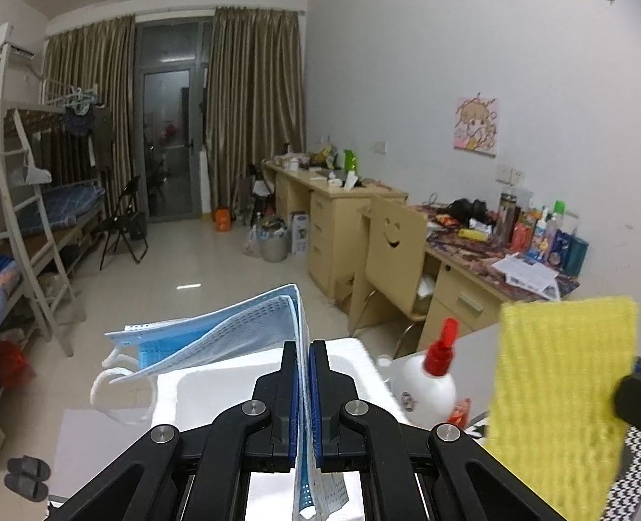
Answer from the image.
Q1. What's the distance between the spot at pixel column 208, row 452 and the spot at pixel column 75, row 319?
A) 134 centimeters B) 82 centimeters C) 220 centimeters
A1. C)

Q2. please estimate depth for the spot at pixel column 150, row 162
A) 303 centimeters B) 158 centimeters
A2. A)

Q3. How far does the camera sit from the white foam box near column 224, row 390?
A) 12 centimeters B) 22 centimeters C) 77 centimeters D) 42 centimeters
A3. B)

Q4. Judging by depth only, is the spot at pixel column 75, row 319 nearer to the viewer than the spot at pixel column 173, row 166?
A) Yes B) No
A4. A)

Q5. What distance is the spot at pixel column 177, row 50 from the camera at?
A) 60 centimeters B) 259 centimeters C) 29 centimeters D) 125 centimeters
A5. B)

